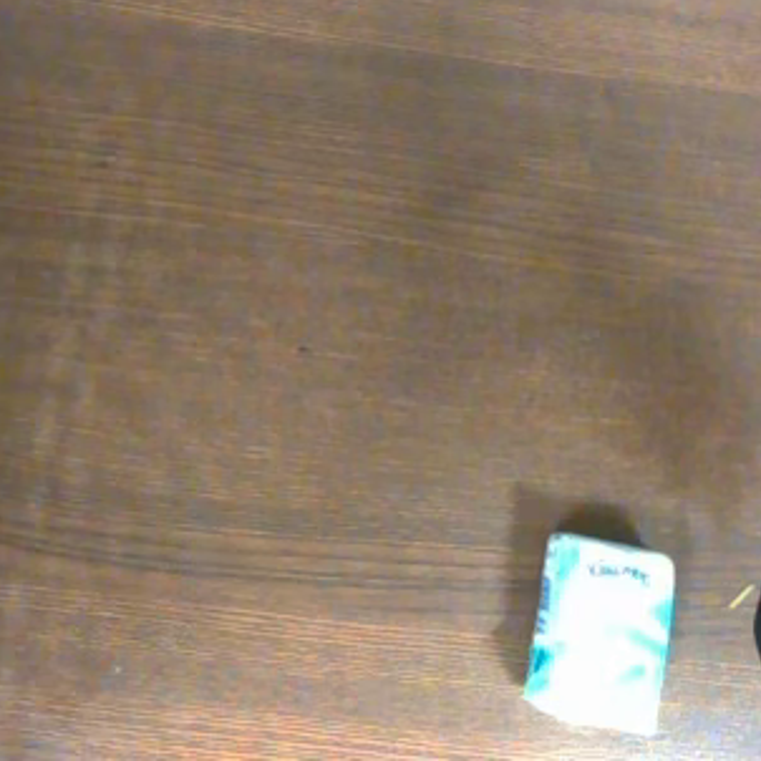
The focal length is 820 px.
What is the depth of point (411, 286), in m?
0.406
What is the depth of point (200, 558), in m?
0.380
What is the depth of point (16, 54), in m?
0.421
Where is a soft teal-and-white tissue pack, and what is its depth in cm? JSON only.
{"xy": [600, 638], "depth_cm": 34.8}
